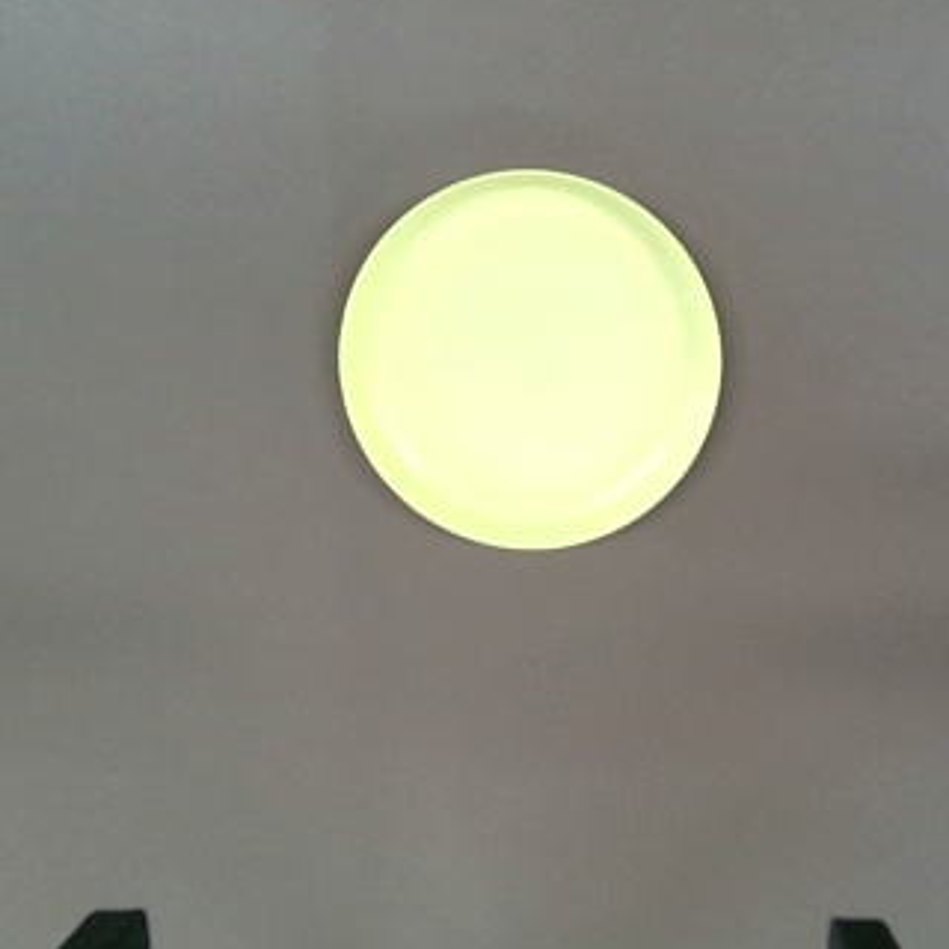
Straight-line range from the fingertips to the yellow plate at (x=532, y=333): 428mm.
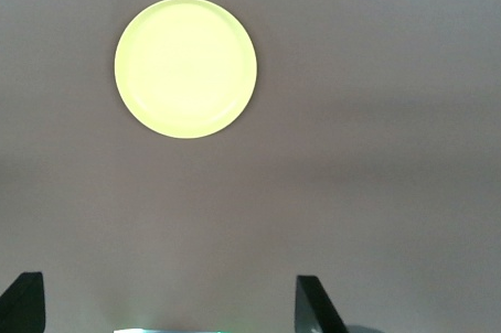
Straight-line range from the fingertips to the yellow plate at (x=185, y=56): 428mm.
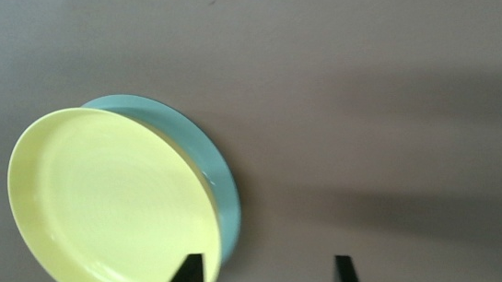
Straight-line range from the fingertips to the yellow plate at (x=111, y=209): 197mm.
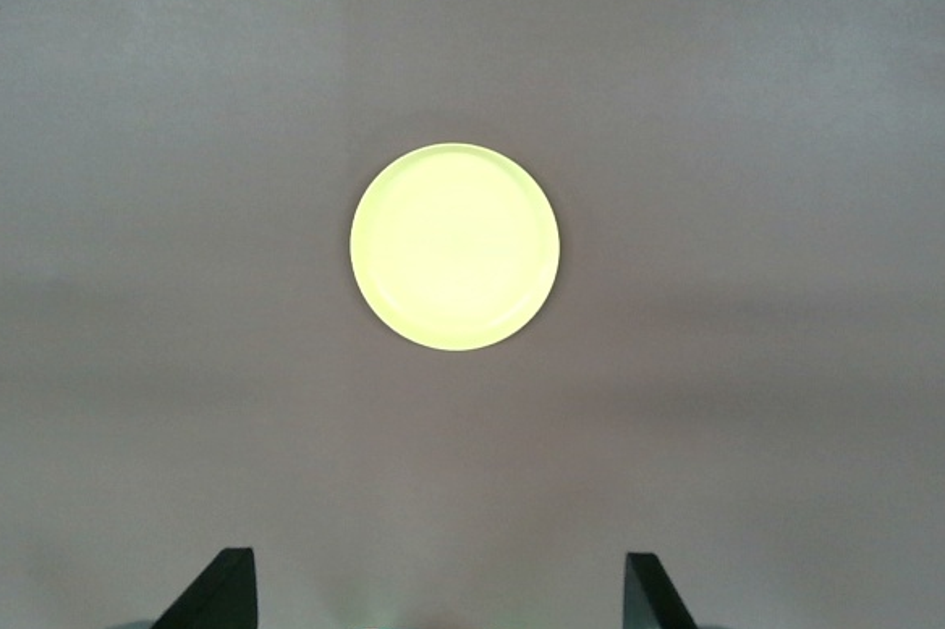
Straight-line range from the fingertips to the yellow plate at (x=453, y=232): 428mm.
